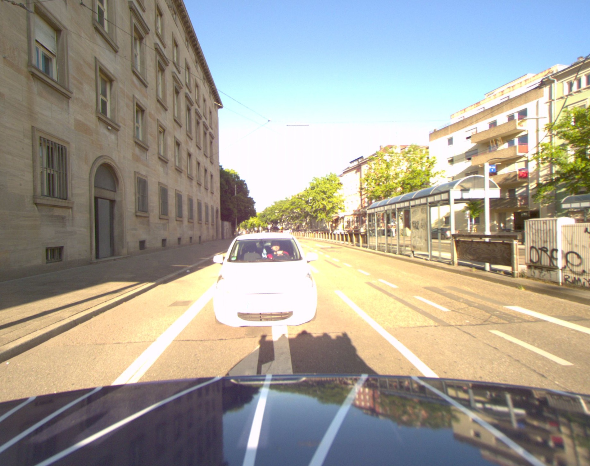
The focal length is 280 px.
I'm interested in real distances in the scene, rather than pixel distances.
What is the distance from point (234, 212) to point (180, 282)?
43.3 metres

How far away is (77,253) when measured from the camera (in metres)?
10.1

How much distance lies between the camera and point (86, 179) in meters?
10.7

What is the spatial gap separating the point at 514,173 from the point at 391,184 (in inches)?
519

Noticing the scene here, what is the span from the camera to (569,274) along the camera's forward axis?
6.37 metres

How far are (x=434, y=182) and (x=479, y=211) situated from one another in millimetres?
11962

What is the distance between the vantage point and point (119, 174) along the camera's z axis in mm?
13038

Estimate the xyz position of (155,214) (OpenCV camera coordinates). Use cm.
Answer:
(-910, -123, 1745)

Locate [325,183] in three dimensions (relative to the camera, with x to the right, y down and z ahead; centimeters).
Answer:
(673, -1189, 6916)

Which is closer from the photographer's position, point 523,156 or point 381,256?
point 381,256

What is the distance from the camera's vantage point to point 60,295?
653 centimetres

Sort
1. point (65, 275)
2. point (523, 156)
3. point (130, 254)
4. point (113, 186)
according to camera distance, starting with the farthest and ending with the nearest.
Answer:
1. point (523, 156)
2. point (130, 254)
3. point (113, 186)
4. point (65, 275)

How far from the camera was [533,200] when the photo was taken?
32.3 metres

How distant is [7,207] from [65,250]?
2.62 meters

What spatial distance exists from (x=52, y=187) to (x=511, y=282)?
14.5 metres

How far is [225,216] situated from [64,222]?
43.7 metres

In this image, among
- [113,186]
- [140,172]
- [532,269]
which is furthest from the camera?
[140,172]

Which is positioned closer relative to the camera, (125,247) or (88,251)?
(88,251)

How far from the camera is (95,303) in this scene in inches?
239

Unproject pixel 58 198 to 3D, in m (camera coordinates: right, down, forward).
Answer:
(-8.56, -1.24, 9.37)

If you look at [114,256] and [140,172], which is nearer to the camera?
[114,256]

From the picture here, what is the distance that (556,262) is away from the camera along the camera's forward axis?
21.6 ft

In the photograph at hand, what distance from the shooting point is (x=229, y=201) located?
50.8m
